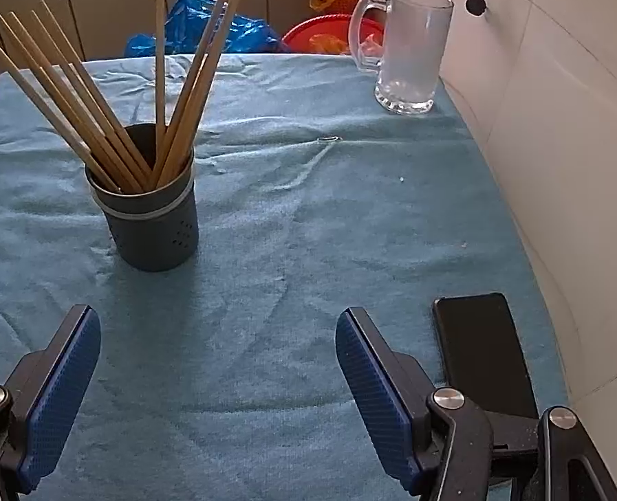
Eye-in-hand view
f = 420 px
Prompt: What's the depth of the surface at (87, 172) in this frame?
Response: 0.272 metres.

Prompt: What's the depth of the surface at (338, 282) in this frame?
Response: 0.362 metres.

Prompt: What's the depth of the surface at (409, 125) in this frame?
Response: 0.501 metres.

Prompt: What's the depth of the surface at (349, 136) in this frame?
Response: 0.475 metres.

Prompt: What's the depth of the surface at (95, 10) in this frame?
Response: 1.218 metres.

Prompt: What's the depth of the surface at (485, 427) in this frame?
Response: 0.078 metres.

